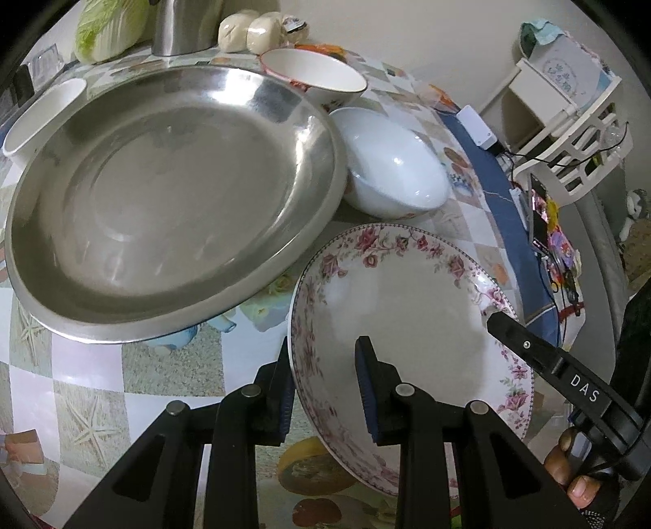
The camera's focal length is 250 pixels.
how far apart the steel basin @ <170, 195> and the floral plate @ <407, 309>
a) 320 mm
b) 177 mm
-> b
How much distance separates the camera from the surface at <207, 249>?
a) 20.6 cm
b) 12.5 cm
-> b
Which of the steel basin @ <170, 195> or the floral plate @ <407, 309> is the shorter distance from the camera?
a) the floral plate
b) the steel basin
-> b
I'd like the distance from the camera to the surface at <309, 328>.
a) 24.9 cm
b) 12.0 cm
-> b
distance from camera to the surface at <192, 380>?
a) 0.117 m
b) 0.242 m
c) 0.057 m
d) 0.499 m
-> a
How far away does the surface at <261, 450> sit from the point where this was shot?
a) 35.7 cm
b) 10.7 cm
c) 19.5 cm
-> b
